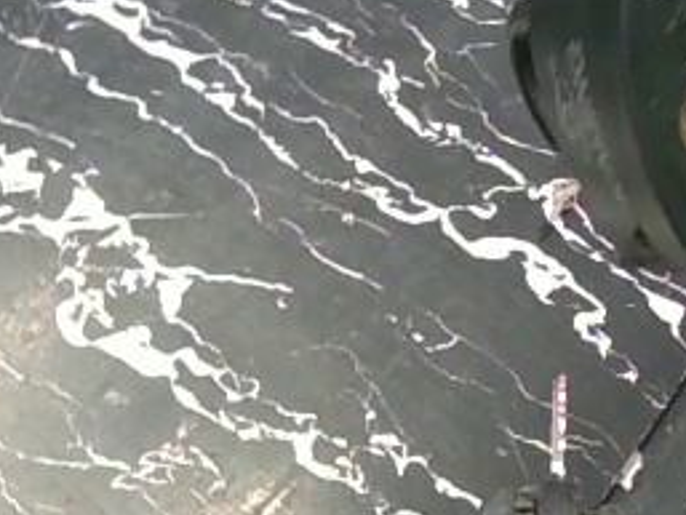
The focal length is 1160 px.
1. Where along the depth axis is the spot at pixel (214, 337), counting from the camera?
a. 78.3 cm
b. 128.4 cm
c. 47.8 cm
c. 47.8 cm
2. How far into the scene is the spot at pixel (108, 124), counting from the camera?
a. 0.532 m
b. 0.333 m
a. 0.532 m
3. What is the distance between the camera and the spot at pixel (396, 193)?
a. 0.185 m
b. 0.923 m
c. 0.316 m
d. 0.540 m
d. 0.540 m
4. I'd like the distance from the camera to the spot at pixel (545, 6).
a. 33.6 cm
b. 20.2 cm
b. 20.2 cm
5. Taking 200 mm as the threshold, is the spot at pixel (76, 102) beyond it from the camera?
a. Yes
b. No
a. Yes
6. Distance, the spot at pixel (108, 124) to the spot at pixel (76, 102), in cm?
1.7 cm
